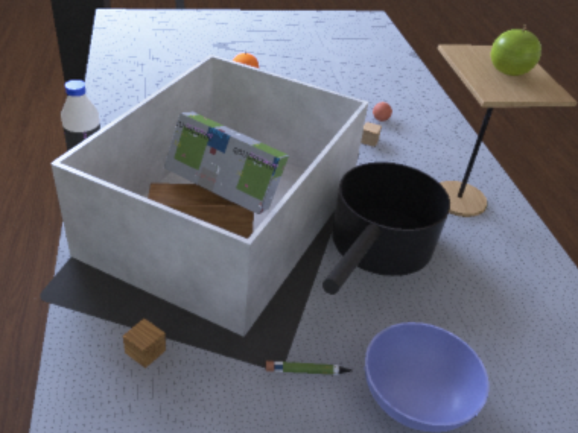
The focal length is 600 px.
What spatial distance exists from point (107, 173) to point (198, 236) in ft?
0.811

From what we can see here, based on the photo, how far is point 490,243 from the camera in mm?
1000

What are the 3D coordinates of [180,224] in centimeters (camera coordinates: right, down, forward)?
(-13.4, 0.9, 73.3)

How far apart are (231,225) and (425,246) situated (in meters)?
0.290

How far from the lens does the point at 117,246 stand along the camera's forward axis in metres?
0.821

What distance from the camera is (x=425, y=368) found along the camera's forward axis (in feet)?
2.578

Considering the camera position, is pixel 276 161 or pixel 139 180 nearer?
pixel 276 161

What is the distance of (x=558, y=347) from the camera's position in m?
0.843

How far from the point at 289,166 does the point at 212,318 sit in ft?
1.292

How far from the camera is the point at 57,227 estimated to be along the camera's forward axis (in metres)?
2.300

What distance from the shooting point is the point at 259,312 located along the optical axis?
831mm

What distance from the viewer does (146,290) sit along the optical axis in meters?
0.850

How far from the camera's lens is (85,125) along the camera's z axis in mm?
961

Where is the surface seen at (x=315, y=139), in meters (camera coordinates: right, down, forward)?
(0.047, -0.137, 1.061)

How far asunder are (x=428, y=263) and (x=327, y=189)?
0.646 ft

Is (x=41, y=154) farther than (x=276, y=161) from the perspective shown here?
Yes
